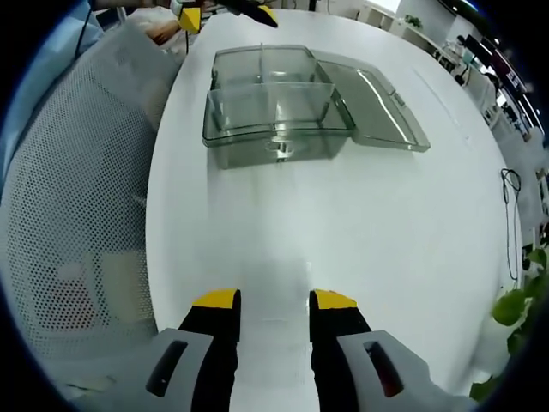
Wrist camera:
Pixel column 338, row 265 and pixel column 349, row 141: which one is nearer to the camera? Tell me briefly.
Pixel column 338, row 265, it seems.
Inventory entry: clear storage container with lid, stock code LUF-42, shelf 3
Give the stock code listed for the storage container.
LUF-42
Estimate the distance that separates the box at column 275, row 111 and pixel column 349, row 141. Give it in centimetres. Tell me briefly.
I get 8 cm.
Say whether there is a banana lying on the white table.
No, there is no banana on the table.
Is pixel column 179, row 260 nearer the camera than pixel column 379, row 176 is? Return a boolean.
True
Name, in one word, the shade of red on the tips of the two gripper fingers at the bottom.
Yellow
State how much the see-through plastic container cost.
The photo can't show what the container cost.
